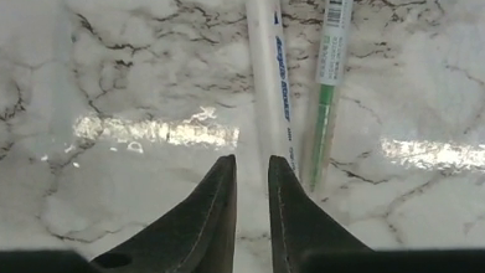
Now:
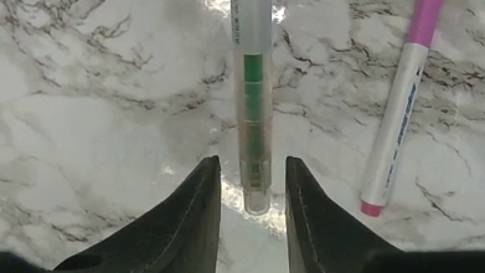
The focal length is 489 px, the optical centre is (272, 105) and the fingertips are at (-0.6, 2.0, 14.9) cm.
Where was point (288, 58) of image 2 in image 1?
[99, 51]
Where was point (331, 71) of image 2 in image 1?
[164, 50]
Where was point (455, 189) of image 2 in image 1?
[369, 147]
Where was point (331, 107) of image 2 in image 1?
[182, 98]
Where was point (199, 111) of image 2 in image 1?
[11, 159]
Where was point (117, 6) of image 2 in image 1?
out of view
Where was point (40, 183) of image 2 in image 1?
out of view
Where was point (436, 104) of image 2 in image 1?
[313, 52]
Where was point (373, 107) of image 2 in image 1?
[237, 80]
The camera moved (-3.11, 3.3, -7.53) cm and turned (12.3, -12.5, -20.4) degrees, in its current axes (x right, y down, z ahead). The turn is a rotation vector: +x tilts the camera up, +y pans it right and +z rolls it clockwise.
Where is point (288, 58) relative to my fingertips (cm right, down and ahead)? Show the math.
In image 1: (99, 51)
Lens distortion: small
With the camera's turn undone = (99, 51) rotated by (-12.3, 12.5, 20.4) degrees = (221, 119)
Shift in x = 221 - 288 = -67 px
Pixels from centre = 221 - 272 = -51 px
Depth = (focal length * move right - pixels from centre * move ahead) / shift = (489 * (-3.11) - (-51) * (-7.53)) / (-67) = (-1520.79 - 384.03) / (-67) = -1904.82 / (-67) = 28.4 cm
Right of the camera = (x - centre x) * depth / focal length = (288 - 272) * 28.4 / 489 = 0.9 cm
Down from the camera = (y - centre y) * depth / focal length = (58 - 105) * 28.4 / 489 = -2.7 cm
Offset = (right, down, depth) - fingertips = (0.9, -2.7, 28.4) - (-0.6, 2.0, 14.9) = (1.5, -4.7, 13.5) cm
Between the fingers? no
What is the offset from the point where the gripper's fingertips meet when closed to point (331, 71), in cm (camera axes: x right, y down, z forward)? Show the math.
In image 1: (164, 50)
Lens distortion: small
With the camera's turn undone = (164, 50) rotated by (-12.3, 12.5, 20.4) degrees = (278, 139)
Shift in y = 139 - 71 = 68 px
Pixels from centre = 139 - 105 = 34 px
Depth = (focal length * move down - pixels from centre * move ahead) / shift = (489 * 3.3 - 34 * (-7.53)) / 68 = (1613.7 - (-256.02)) / 68 = 1869.72 / 68 = 27.5 cm
Right of the camera = (x - centre x) * depth / focal length = (331 - 272) * 27.5 / 489 = 3.3 cm
Down from the camera = (y - centre y) * depth / focal length = (71 - 105) * 27.5 / 489 = -1.9 cm
Offset = (right, down, depth) - fingertips = (3.3, -1.9, 27.5) - (-0.6, 2.0, 14.9) = (3.9, -3.9, 12.6) cm
Between the fingers? no
